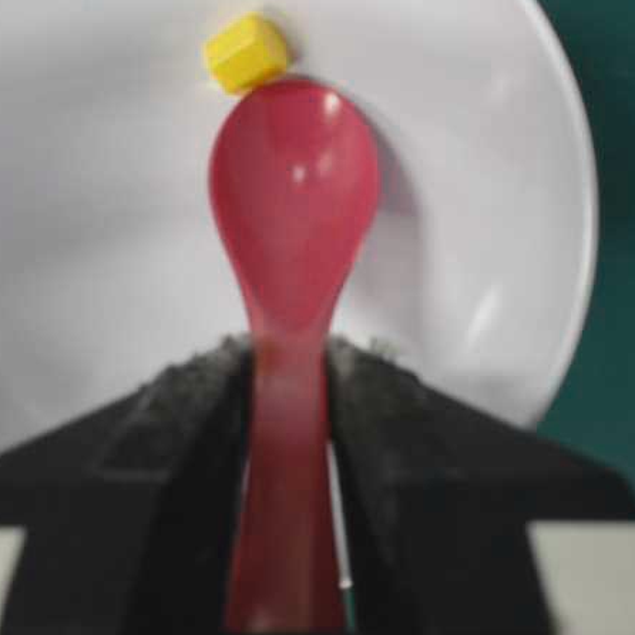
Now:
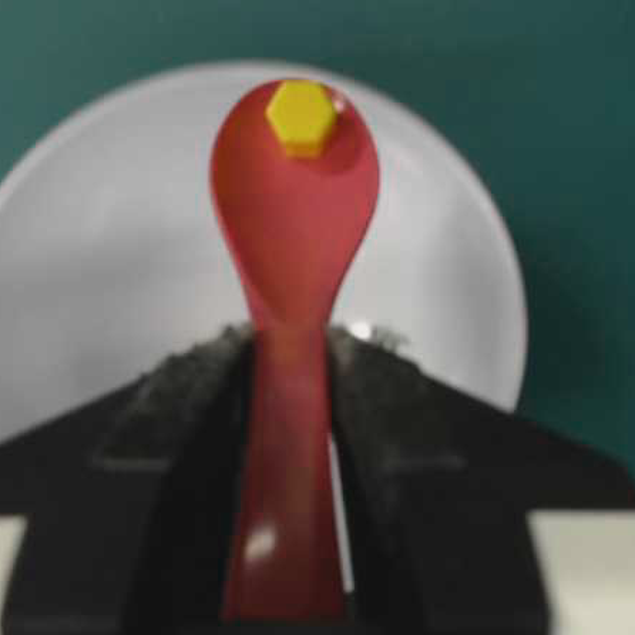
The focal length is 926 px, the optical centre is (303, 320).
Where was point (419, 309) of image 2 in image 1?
[455, 185]
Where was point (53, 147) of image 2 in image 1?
out of view
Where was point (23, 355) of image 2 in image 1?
out of view
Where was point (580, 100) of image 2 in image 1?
out of view
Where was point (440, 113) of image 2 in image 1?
out of view
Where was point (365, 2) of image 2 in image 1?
out of view
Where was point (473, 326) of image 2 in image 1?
[521, 238]
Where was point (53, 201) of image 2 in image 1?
out of view
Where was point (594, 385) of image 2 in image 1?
out of view
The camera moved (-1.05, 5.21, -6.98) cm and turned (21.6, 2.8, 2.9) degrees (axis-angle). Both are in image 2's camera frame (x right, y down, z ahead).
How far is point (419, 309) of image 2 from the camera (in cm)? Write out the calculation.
Same point in image 1: (455, 185)
Lens distortion: small
Corrected for the turn = (455, 185) rotated by (-21.6, -2.8, -2.9) degrees = (412, 532)
Shift in y = 532 - 309 = 223 px
Pixels from centre = 532 - 320 = 212 px
Depth = (focal length · move down - pixels from centre · move ahead) / shift = (926 · 5.21 - 212 · (-6.98)) / 223 = (4824.46 - (-1479.76)) / 223 = 6304.22 / 223 = 28.3 cm
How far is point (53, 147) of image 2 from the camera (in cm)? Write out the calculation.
Same point in image 1: out of view, so can't triangulate
Depth ≈ 26.5 cm
